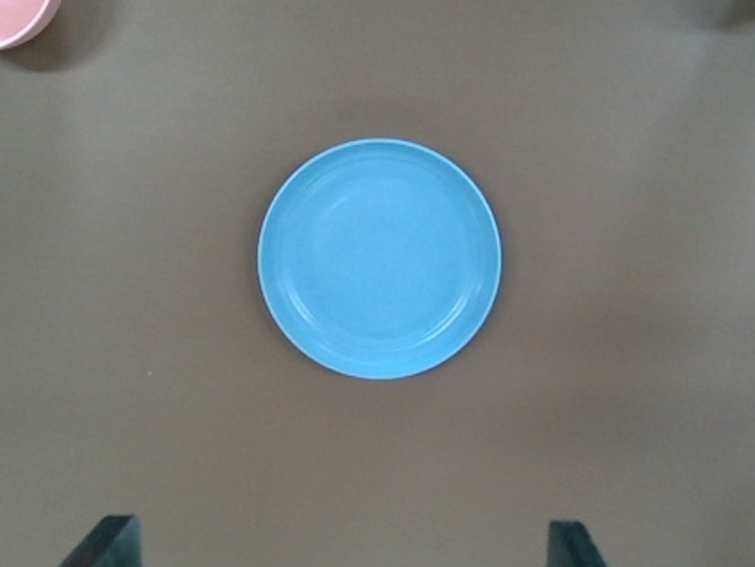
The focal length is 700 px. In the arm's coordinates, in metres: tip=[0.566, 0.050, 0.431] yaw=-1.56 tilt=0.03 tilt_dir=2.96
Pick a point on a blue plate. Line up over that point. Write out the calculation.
Blue plate: at (380, 260)
Spot straight below the gripper: (381, 281)
Gap right in the image ~ -0.001 m
Gap up in the image ~ 0.019 m
Image right, in the arm's axes = (cos(yaw), sin(yaw)) = (cos(-1.56), sin(-1.56)) = (0.011, -1.000)
Image up, in the arm's axes = (-sin(yaw), cos(yaw)) = (1.000, 0.011)
Move = gap right * image right + gap up * image up = -0.001 * (0.011, -1.000) + 0.019 * (1.000, 0.011) = (0.019, 0.001) m
Goal = tip + move = (0.566, 0.050) + (0.019, 0.001) = (0.585, 0.051) m
Distance to move = sqrt(0.019**2 + 0.001**2) = 0.019 m
Lined up already (within 0.02 m)? 0.019 < 0.02, so yes
